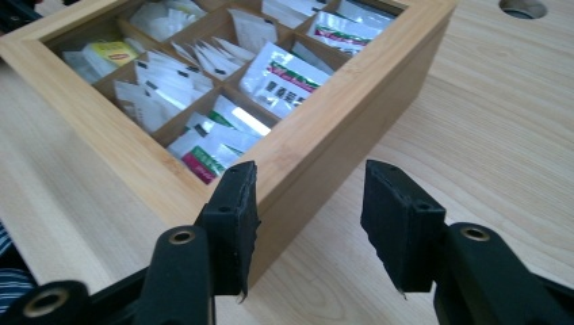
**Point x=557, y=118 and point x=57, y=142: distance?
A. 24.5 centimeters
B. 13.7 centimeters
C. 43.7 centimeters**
C. 43.7 centimeters

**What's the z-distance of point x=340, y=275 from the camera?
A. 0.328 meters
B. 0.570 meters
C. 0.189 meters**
C. 0.189 meters

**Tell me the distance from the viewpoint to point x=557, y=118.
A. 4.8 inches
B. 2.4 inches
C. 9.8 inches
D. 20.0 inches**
C. 9.8 inches

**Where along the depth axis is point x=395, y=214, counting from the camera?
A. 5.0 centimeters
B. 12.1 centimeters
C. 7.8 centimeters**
C. 7.8 centimeters

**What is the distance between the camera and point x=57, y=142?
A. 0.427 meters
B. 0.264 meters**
B. 0.264 meters

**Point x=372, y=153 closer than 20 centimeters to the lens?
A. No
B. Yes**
A. No

